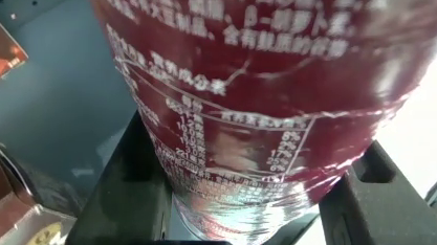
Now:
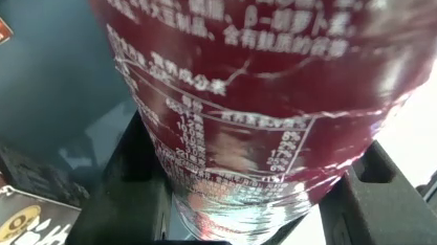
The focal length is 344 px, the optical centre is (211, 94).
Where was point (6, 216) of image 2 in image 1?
[34, 231]
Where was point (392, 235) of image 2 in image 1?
on the gripper
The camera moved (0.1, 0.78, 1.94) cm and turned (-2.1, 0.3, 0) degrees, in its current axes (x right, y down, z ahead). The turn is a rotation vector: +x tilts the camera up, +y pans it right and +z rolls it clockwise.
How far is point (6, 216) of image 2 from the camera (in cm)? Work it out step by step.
Match in image 1: (34, 231)
Lens distortion: small
With the camera's turn undone = (34, 231) rotated by (2.1, -0.3, 0) degrees = (34, 217)
Shift in x = 34 - 6 = 28 px
Pixels from centre = 34 - 211 = -177 px
Depth = (focal length · move right - pixels from centre · move ahead) / shift = (344 · 0.1 - (-177) · 1.94) / 28 = (34.4 - (-343.38)) / 28 = 377.78 / 28 = 13.5 cm
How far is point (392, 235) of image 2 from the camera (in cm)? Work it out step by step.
Match in image 1: it moves with the camera, so can't triangulate
Depth ≈ 6.9 cm
